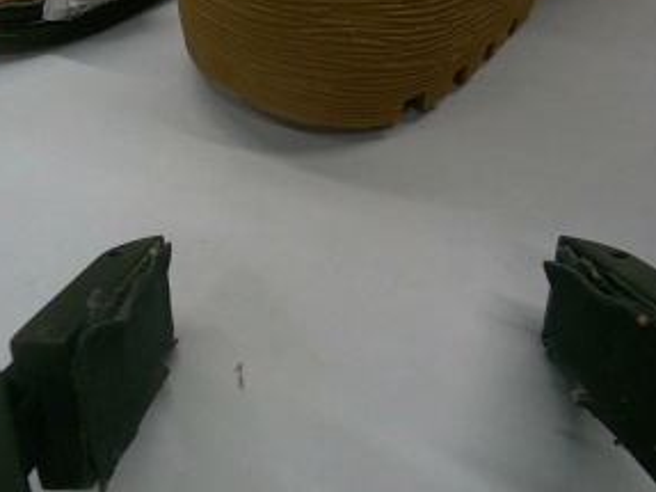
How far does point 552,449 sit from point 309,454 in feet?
0.15

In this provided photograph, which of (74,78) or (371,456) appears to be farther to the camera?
(74,78)

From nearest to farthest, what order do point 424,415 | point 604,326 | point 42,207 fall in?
point 604,326 → point 424,415 → point 42,207

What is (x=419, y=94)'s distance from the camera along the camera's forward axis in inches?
5.41

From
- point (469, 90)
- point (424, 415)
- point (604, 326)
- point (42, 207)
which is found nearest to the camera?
point (604, 326)

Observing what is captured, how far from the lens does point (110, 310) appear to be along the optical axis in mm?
68

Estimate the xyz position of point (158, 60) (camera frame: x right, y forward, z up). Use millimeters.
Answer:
(-55, 158, 60)

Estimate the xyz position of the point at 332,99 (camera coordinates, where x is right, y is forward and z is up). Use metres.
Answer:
(0.001, 0.124, 0.037)

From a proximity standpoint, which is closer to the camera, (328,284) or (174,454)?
(174,454)

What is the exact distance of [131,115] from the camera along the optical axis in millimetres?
143

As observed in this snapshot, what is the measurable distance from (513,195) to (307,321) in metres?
0.06

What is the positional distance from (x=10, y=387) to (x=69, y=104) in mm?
112

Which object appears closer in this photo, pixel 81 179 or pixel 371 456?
pixel 371 456

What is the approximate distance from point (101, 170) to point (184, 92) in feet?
0.12

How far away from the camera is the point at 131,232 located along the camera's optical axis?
120mm

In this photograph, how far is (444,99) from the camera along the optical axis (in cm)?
14.9

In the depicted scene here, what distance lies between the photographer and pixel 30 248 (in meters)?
0.12

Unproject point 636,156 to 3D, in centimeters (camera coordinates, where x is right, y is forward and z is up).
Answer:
(8.5, 13.7, 2.4)

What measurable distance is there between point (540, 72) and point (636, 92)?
0.094 feet

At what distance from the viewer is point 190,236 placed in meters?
0.12

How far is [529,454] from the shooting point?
0.09 meters

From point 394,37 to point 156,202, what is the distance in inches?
2.77

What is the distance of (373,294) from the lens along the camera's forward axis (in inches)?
4.39
